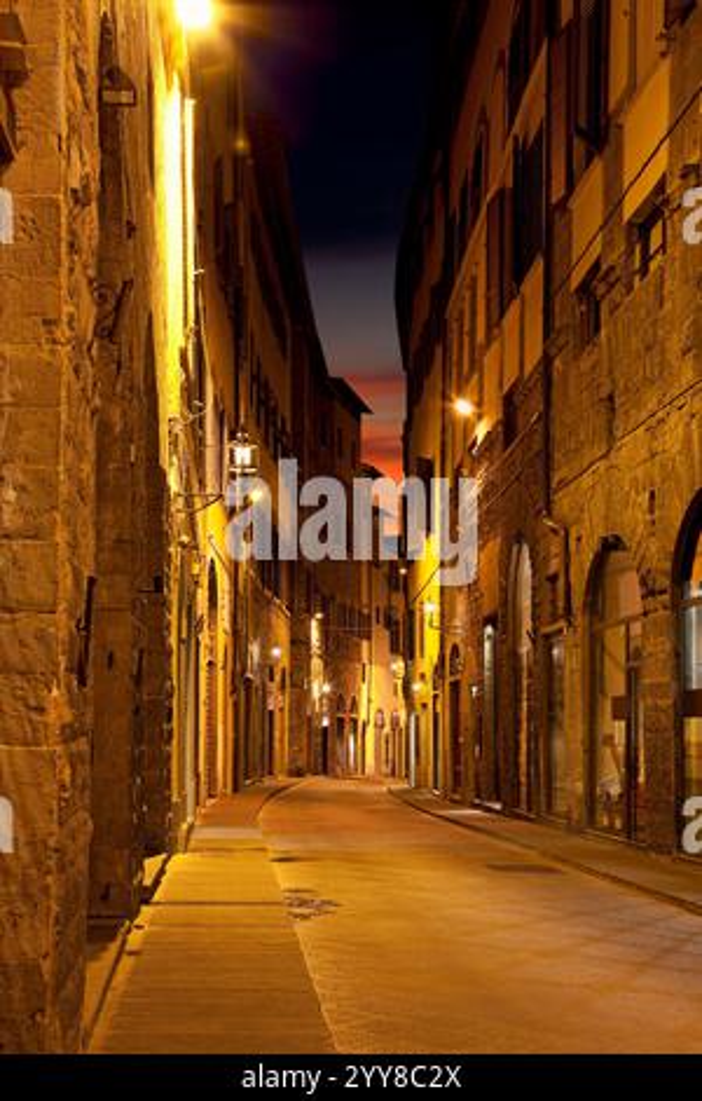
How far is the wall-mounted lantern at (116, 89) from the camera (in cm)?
983.6
